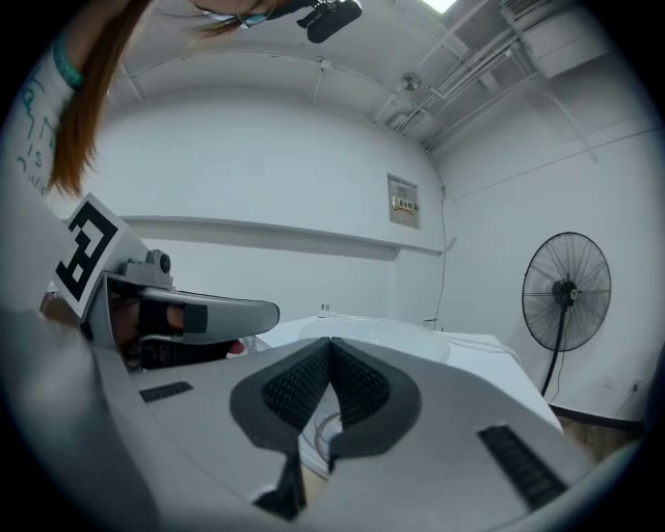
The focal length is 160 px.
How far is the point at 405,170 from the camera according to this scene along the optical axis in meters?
1.588

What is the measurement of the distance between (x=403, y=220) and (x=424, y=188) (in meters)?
0.623

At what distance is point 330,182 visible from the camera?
1254mm

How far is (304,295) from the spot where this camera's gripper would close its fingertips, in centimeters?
118.7

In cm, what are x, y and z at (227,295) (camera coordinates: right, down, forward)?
(-80.9, 25.6, 104.2)

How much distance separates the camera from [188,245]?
37.67 inches

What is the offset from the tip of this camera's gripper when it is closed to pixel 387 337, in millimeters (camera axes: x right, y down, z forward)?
(108, 91, 167)

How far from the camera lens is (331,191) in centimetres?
125.0

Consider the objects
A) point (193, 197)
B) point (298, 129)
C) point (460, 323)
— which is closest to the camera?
point (193, 197)

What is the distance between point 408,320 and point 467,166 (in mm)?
1933

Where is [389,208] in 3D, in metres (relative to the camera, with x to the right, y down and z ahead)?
(0.540, -0.523, 1.445)

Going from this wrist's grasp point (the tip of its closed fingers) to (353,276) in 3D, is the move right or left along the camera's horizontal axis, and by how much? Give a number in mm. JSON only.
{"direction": "right", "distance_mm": 188}

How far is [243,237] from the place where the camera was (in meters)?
1.118

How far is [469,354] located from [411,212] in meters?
1.701

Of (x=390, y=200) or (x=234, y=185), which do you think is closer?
(x=234, y=185)

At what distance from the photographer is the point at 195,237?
0.982 m

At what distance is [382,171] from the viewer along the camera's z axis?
146.4 cm

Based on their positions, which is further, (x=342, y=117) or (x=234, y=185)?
(x=342, y=117)

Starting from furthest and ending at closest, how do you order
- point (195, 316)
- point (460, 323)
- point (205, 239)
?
point (460, 323) > point (205, 239) > point (195, 316)

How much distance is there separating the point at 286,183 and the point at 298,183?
9.9cm

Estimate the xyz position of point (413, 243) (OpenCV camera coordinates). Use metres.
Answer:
(0.813, -0.187, 1.507)

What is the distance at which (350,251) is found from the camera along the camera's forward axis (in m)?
1.421

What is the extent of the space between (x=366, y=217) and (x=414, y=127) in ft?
5.157

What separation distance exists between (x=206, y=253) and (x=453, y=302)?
2.426 meters

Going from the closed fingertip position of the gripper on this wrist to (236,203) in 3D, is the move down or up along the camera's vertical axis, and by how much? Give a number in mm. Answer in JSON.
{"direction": "up", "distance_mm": 475}

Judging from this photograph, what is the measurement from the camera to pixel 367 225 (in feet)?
4.387
